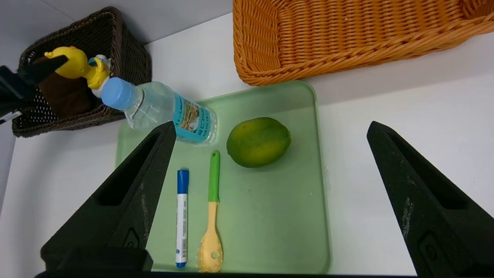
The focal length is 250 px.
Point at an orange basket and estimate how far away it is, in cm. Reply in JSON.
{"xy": [302, 39], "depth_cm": 36.9}
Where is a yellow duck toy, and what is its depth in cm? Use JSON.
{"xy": [76, 68], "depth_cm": 43.9}
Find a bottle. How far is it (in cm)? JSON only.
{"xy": [151, 104], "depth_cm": 28.9}
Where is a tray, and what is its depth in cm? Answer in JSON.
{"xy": [273, 226], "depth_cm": 33.7}
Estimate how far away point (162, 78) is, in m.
0.494
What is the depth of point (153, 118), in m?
0.295
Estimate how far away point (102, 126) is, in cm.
54.5
